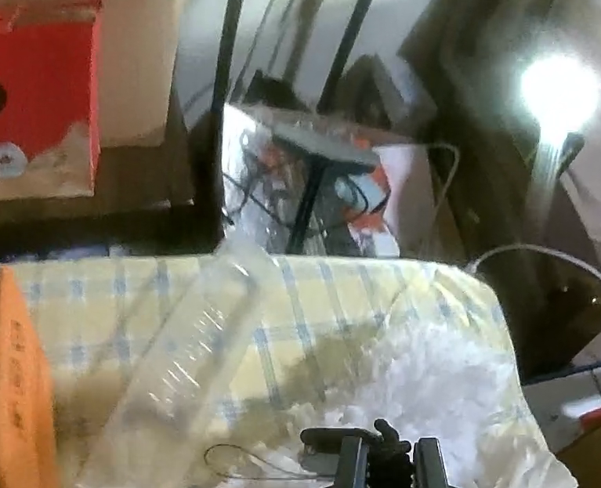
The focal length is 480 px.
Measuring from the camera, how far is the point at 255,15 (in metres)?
0.920

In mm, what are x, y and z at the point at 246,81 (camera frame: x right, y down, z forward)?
(-120, -339, 962)

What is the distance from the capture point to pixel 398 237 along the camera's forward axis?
0.716 m

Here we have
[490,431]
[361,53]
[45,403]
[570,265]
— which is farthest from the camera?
[361,53]

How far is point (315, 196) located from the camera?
60.9 cm

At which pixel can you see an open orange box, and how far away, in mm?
(16, 421), 155 mm

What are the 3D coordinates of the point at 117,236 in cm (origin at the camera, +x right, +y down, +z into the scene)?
(-24.6, -1.7, 62.0)

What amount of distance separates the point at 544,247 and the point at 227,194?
370mm

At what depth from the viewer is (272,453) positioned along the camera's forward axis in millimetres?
207

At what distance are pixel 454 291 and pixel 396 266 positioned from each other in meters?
0.051

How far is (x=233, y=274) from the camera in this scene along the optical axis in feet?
1.083

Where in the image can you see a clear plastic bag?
[179,357]

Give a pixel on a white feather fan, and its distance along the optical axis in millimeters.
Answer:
[430,391], 234 millimeters

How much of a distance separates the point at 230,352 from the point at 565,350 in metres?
0.408

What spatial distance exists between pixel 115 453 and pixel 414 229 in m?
0.581

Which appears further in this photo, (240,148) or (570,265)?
(240,148)

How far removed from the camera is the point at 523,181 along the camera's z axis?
57.7 cm

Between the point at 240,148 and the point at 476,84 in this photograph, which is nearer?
the point at 240,148

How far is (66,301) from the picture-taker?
282 millimetres

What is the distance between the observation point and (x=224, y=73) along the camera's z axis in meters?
0.807
